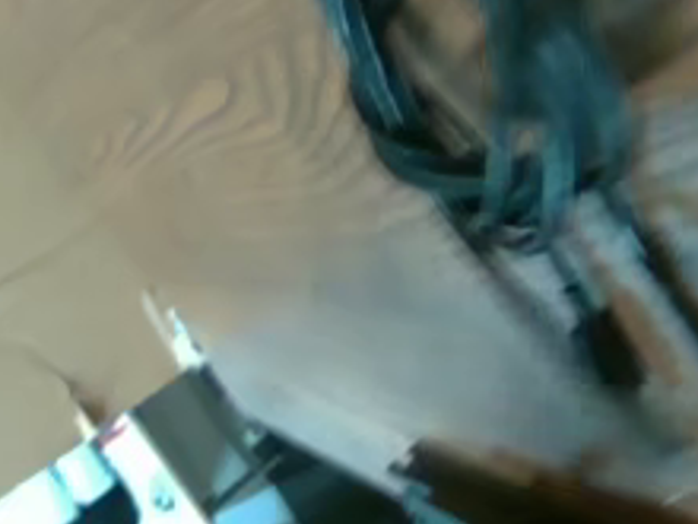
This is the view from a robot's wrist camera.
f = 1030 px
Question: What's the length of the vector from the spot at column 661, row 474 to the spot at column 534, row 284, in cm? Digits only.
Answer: 7.1

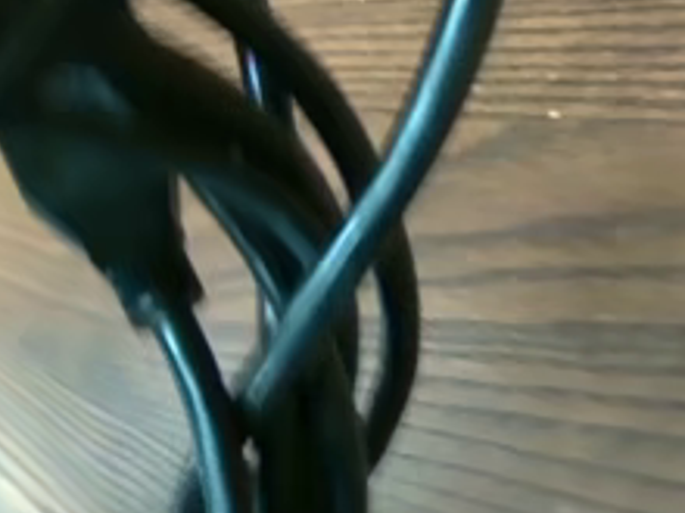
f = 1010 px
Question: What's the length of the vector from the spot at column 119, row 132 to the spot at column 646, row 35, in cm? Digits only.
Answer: 11.5

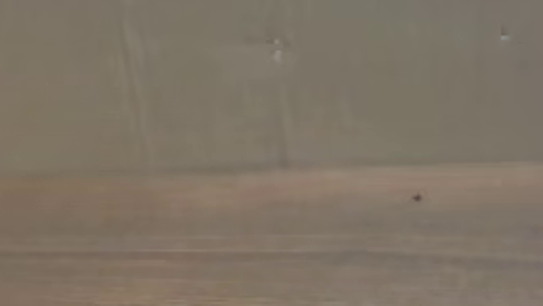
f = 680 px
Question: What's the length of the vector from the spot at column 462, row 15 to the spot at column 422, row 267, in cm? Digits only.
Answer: 22.5

